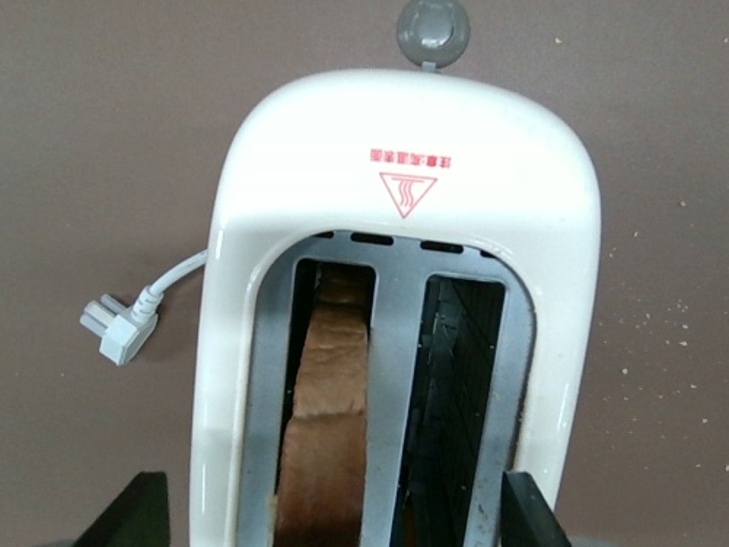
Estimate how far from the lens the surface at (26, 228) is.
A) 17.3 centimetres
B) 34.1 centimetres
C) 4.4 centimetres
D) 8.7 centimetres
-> B) 34.1 centimetres
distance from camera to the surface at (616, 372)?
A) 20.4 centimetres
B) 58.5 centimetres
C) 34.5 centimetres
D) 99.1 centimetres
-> C) 34.5 centimetres
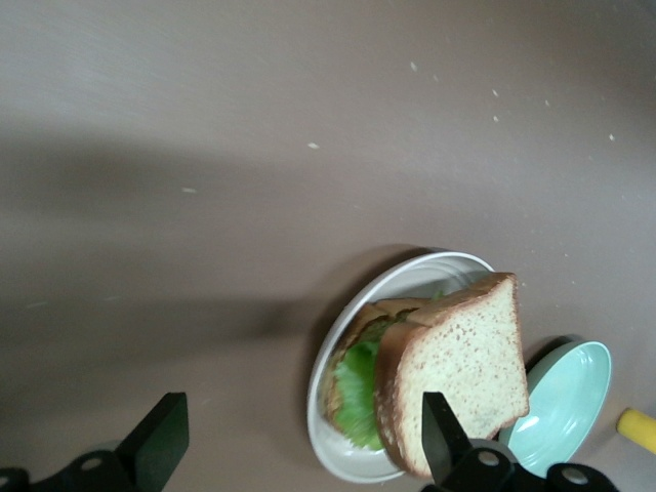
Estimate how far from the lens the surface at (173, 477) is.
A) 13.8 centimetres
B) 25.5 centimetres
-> B) 25.5 centimetres
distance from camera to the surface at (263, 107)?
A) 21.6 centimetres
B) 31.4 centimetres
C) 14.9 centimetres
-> A) 21.6 centimetres
